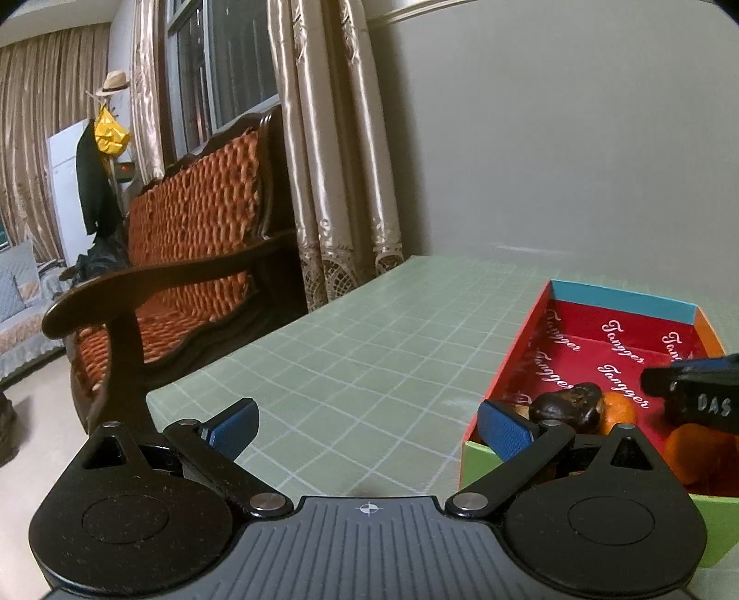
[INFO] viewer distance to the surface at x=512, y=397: 21.8 centimetres.
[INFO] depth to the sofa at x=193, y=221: 97.9 centimetres.
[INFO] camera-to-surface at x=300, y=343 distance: 37.0 centimetres.
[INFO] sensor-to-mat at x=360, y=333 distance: 38.0 centimetres.
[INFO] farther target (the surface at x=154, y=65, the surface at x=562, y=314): The surface at x=154, y=65.
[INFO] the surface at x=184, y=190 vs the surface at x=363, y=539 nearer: The surface at x=363, y=539.
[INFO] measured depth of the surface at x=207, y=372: 33.2 centimetres.
